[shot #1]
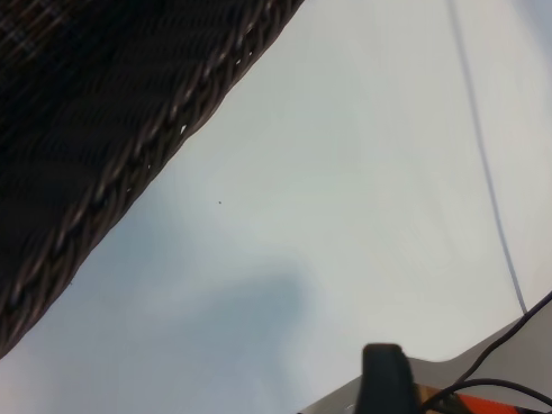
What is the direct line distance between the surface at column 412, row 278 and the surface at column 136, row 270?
16 cm
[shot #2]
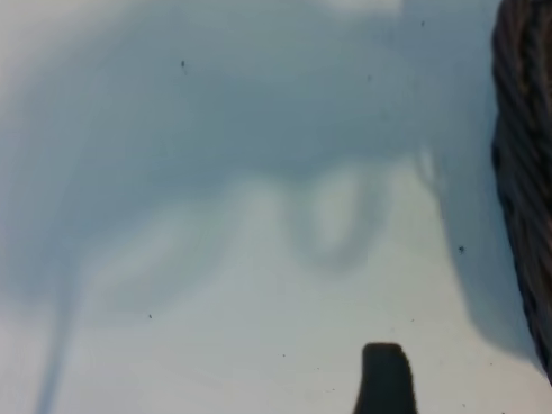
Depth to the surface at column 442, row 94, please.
28 cm
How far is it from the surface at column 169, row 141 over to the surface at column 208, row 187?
3 cm
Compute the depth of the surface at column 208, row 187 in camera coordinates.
26 cm
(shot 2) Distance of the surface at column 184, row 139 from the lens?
26 cm
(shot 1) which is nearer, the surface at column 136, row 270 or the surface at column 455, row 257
The surface at column 136, row 270
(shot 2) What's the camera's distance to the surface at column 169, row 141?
26 cm
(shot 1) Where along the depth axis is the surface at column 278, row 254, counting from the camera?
30 cm
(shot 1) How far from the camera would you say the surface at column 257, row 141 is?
29 cm
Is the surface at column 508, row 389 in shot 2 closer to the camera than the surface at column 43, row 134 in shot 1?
No
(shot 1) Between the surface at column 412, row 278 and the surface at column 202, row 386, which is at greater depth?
The surface at column 412, row 278
